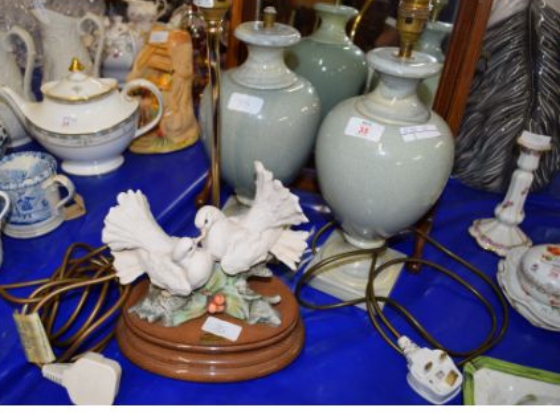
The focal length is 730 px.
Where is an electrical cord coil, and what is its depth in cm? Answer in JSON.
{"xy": [393, 304], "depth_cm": 98.9}
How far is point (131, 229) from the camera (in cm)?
83.9
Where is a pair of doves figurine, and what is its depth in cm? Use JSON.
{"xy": [211, 241], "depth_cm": 84.8}
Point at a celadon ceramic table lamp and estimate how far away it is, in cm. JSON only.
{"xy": [383, 158], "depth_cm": 89.8}
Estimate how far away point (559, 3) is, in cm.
114.2
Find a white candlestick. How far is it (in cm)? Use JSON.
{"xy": [513, 202], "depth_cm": 111.0}
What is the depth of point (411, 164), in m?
0.90
